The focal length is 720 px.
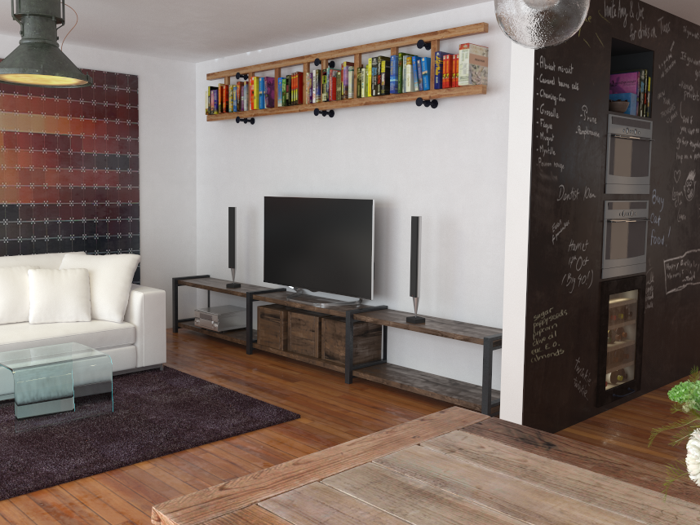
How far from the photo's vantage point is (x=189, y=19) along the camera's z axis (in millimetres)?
5017

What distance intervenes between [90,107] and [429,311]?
3422mm

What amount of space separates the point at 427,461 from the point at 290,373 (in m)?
3.67

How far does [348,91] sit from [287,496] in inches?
159

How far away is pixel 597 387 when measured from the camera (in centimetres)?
437

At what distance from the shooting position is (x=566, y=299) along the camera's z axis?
4.04 m

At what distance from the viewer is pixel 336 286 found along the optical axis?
209 inches

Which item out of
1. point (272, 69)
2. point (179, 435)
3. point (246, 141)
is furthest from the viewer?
point (246, 141)

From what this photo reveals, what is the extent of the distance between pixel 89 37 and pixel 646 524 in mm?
5496

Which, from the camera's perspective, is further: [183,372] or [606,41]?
[183,372]

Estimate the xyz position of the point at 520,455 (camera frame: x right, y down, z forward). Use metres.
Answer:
(0.40, 0.45, 1.71)

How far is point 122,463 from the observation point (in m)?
3.48

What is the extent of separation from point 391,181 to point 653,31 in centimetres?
192

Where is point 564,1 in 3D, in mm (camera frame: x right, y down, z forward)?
(359, -437, 1202)

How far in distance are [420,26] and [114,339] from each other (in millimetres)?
2960

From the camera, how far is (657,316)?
4.92 m

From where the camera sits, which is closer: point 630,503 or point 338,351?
point 630,503

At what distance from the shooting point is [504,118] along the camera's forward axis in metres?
4.41

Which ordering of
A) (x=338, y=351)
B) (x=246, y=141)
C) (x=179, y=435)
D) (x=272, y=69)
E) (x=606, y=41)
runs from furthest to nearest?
1. (x=246, y=141)
2. (x=272, y=69)
3. (x=338, y=351)
4. (x=606, y=41)
5. (x=179, y=435)

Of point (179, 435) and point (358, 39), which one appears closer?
point (179, 435)

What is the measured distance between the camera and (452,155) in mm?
4711

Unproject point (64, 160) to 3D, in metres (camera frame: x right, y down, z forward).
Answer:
(-2.39, -0.85, 6.00)

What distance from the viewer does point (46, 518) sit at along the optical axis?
9.64 ft
